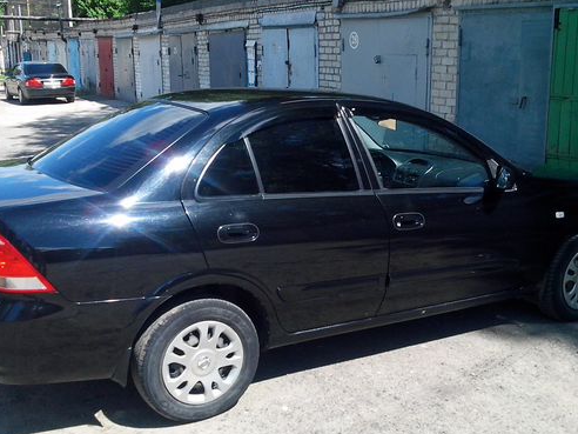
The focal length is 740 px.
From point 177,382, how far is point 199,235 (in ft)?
2.43

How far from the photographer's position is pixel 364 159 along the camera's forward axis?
14.0 feet

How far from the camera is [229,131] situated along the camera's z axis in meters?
3.87

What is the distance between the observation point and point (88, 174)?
3919 mm

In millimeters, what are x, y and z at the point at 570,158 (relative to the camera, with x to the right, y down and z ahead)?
(3397, -709, 8971)

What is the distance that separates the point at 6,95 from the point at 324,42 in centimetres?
2136

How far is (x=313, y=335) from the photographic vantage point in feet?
13.6

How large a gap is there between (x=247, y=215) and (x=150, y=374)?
2.99ft

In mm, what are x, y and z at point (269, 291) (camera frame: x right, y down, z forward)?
(-101, 386, 3876)

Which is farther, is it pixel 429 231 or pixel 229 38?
pixel 229 38

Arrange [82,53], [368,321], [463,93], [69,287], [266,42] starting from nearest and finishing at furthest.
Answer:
[69,287]
[368,321]
[463,93]
[266,42]
[82,53]

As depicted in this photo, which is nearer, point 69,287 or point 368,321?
point 69,287

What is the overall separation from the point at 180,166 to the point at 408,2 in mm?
8748

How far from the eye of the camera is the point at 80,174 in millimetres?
3964

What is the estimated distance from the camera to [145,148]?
3.88 metres

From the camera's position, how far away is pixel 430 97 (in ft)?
36.9

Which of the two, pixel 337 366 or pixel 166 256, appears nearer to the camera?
pixel 166 256

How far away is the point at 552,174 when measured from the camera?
16.7 ft

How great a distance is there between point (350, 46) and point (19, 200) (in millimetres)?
10317

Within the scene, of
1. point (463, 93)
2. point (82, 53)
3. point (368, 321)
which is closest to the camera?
point (368, 321)

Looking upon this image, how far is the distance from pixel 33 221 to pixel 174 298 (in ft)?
2.47

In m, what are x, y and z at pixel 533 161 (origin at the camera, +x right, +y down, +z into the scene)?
(3.11, -0.70, 9.43)

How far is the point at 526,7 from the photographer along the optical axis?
30.7ft
